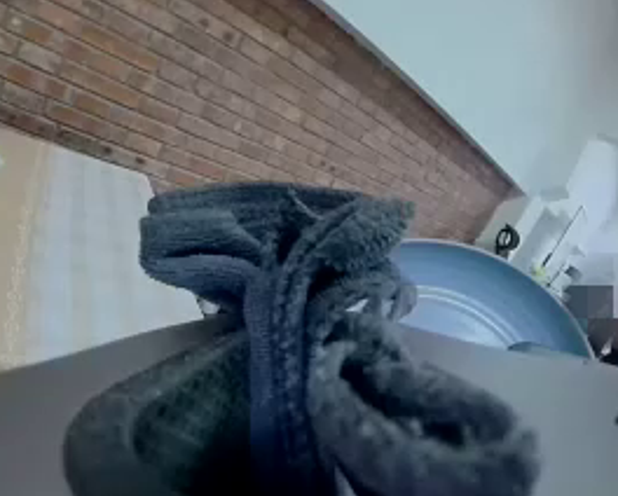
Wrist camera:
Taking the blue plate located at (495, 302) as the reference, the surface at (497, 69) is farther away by 1249 mm.
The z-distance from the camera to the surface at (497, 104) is 1681 mm.
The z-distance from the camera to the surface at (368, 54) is 1247 mm.
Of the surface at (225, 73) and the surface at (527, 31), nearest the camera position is the surface at (225, 73).
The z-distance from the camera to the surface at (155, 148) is 1055 mm.
